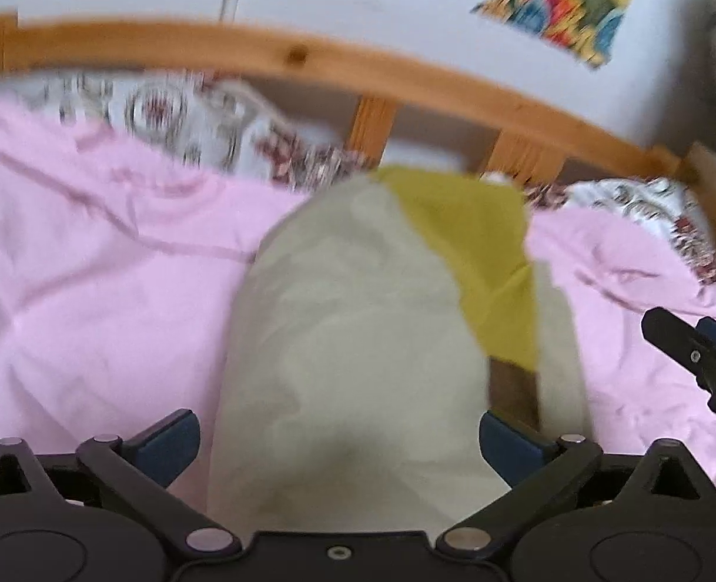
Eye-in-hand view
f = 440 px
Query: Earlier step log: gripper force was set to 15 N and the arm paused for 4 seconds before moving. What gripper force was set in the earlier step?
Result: 15 N
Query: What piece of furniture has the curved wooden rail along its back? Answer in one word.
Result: Bed
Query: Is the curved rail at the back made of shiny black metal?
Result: No, it's light brown wood
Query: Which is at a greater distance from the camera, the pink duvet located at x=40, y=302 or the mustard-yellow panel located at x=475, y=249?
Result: The mustard-yellow panel.
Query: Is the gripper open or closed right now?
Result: It is open
